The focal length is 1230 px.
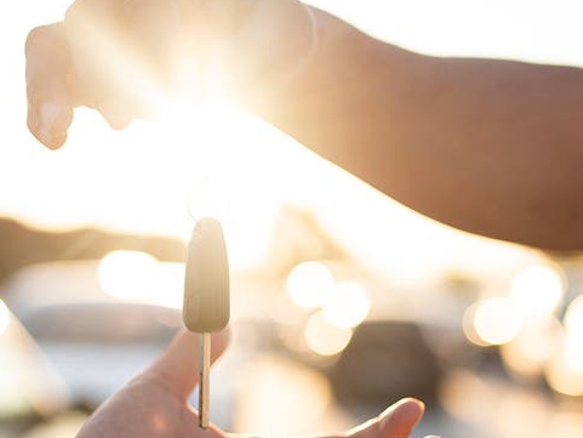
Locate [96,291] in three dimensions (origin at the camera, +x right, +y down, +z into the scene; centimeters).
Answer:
(-158, 59, 987)

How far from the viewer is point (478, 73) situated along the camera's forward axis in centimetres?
160

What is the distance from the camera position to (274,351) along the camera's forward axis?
1542 inches

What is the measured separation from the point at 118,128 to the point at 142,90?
0.26 feet

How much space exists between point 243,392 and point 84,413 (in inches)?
161

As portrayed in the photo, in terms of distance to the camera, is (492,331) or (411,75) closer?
(411,75)

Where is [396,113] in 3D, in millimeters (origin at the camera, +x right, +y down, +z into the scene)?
(131, -131, 1558)

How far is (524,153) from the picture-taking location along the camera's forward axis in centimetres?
157

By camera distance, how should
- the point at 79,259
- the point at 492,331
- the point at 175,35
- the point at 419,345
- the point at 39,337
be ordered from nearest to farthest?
the point at 175,35 → the point at 39,337 → the point at 419,345 → the point at 492,331 → the point at 79,259

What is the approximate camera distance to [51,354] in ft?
29.3

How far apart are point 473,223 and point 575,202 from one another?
13cm

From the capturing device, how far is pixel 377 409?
20.0 metres

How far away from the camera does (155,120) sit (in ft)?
5.20

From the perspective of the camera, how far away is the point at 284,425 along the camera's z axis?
53.3ft

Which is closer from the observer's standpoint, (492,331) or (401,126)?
(401,126)

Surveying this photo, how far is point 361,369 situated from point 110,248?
13.4 m

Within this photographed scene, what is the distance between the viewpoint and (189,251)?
62.3 inches

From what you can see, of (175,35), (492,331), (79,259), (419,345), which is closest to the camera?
(175,35)

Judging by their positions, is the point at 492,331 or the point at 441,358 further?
the point at 492,331

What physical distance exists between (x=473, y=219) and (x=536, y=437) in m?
15.5

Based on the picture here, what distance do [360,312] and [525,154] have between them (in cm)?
1839

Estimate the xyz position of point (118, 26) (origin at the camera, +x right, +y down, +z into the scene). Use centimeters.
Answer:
(-22, -24, 153)

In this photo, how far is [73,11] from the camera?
5.05 feet
